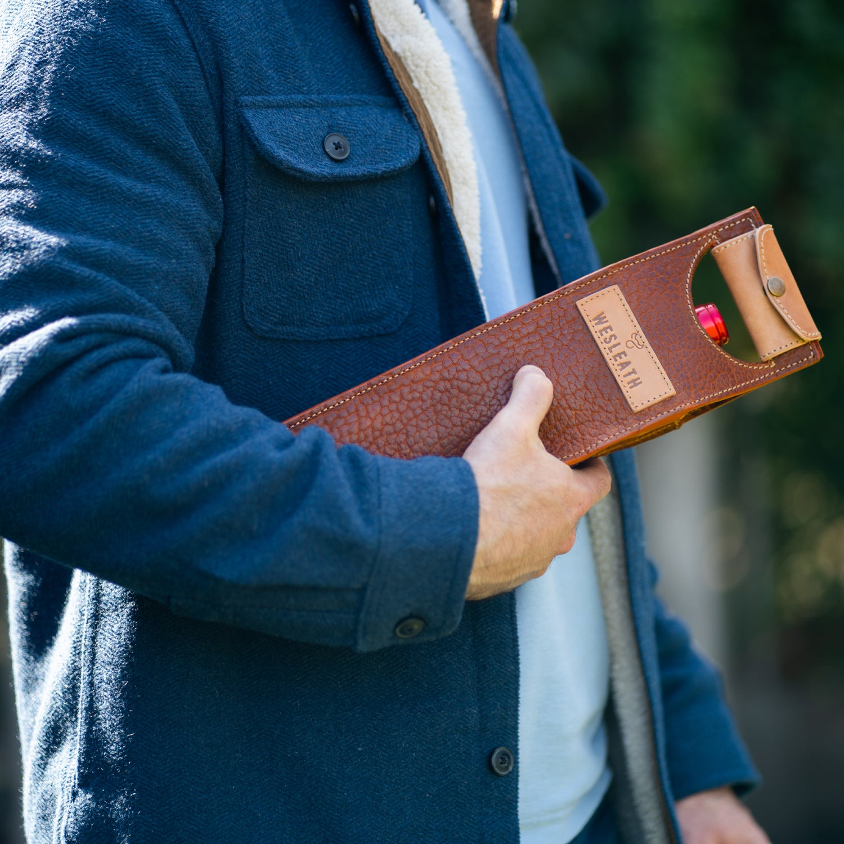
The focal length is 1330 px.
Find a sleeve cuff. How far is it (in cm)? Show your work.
Position in the image: (420, 552)
Opposite edges: (400, 643), (440, 457)
Size in pixels = √((440 − 400)² + (643 − 457)²) = 190 px
Physical size ≈ 10.4 cm
Depth = focal length × physical size / size in pixels = 1330 × 10.4 / 190 = 72.8 cm
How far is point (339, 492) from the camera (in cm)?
71.3
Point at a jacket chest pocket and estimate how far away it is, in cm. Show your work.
Position in the image: (327, 216)
Opposite edges: (324, 339), (329, 98)
Size in pixels = √((329 − 324)² + (339 − 98)²) = 241 px
Physical size ≈ 15.0 cm
Depth = focal length × physical size / size in pixels = 1330 × 15.0 / 241 = 82.8 cm
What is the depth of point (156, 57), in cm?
75.7
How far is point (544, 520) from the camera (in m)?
0.770
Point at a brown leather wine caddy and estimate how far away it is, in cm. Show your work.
Position in the image: (594, 356)
Opposite edges: (290, 428), (801, 297)
Size in pixels = √((801 − 290)² + (428 − 297)²) = 528 px
Physical size ≈ 32.8 cm
Depth = focal length × physical size / size in pixels = 1330 × 32.8 / 528 = 82.6 cm
